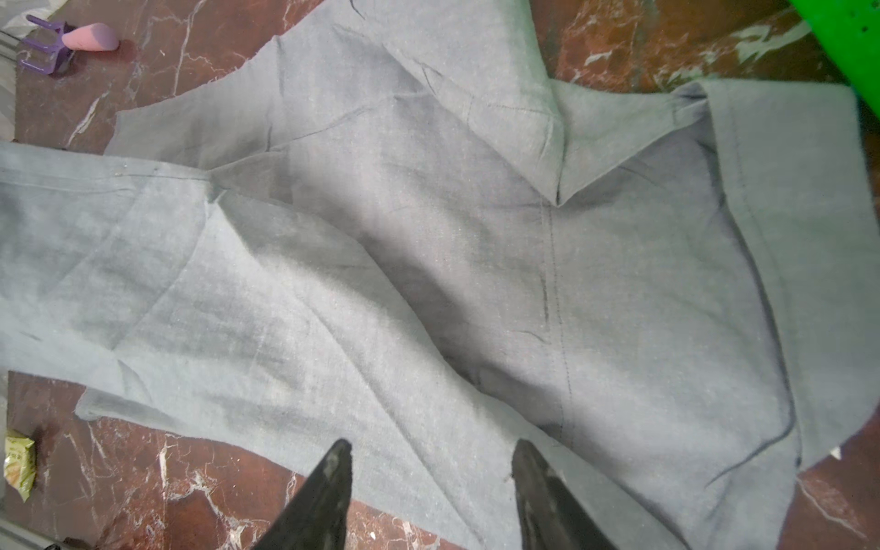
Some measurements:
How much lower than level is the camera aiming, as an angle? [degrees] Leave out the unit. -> 70
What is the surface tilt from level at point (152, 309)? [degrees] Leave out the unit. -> 22
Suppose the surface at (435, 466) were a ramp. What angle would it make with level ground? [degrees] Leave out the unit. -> 5
